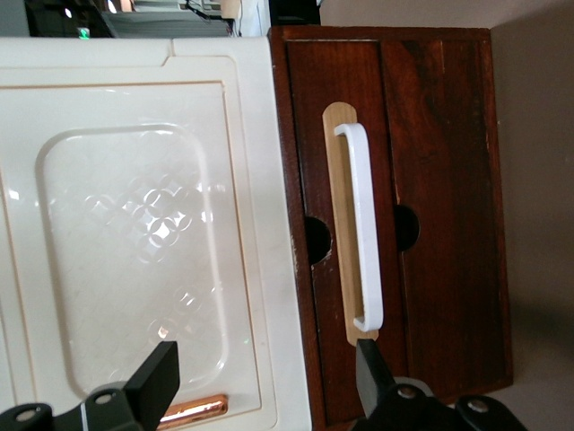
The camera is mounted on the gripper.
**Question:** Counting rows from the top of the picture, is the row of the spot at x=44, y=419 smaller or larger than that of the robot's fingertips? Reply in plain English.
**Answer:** The row number is larger for the spot at x=44, y=419.

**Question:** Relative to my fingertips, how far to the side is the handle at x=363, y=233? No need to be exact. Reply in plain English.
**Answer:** My estimate is 0.07m right.

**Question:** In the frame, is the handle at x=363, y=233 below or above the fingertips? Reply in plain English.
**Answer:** In the frame, the handle at x=363, y=233 is above the fingertips.

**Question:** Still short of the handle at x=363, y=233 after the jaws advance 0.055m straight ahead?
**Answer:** Yes

